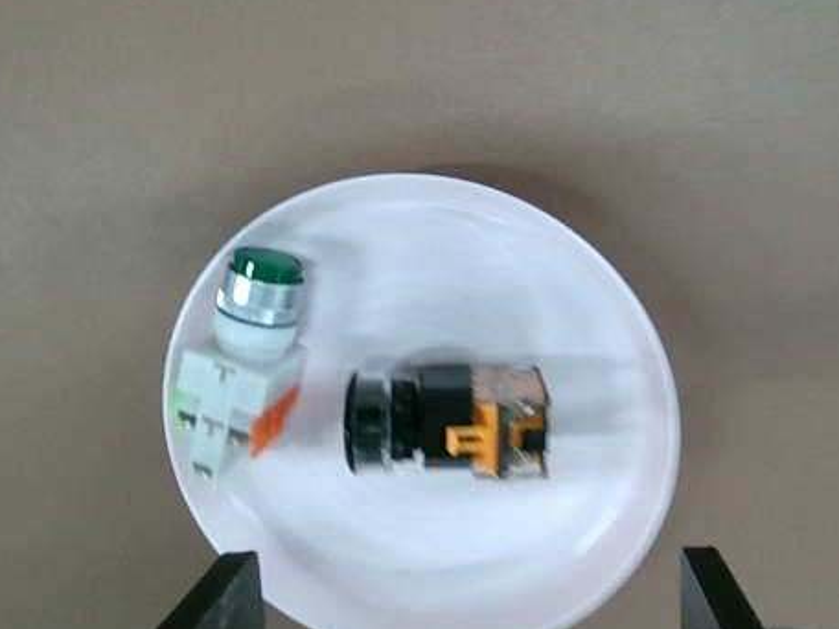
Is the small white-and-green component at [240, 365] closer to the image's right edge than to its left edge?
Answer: no
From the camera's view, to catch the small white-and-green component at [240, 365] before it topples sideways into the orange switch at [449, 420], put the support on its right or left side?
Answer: right
